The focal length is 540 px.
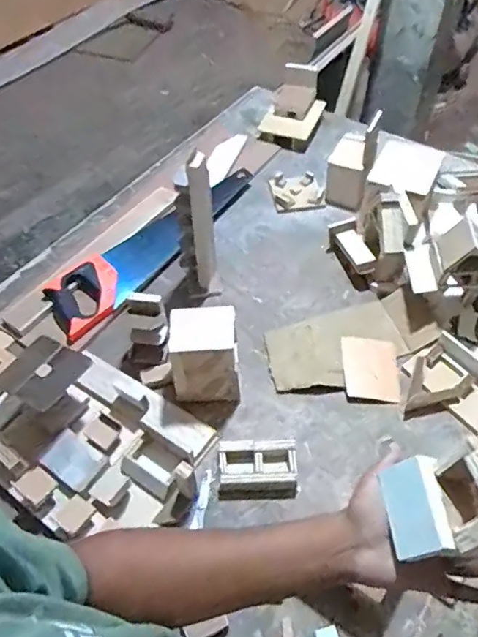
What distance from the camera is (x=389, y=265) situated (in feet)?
3.262

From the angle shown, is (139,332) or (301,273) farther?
(301,273)

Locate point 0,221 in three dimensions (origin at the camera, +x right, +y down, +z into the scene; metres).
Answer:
(-1.038, -0.425, 2.381)

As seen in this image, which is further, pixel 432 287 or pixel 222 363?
pixel 432 287

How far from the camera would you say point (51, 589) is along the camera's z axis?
0.374 m

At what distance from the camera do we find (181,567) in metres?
0.490

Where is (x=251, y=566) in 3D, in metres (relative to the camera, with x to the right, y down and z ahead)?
(0.011, 0.221, 0.489)

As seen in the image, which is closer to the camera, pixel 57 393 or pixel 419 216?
pixel 57 393

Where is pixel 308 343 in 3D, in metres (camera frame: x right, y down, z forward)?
(0.118, 0.042, 0.922)

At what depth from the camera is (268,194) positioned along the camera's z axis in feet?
3.904

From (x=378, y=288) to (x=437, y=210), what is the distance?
262 millimetres

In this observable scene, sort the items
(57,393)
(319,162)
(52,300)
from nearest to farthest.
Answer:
(57,393), (52,300), (319,162)

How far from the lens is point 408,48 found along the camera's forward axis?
5.721ft

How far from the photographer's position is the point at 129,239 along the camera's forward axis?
1079 millimetres

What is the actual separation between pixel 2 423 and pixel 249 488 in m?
0.406

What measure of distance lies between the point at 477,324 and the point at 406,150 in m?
0.373

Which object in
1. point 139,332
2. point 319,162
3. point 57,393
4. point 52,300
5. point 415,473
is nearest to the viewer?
point 415,473

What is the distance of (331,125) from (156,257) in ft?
1.997

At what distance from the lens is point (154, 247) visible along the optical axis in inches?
41.72

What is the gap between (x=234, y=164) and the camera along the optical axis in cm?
125.5

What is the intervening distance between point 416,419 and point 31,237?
197.7cm

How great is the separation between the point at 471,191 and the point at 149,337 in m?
0.756

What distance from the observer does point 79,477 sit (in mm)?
779
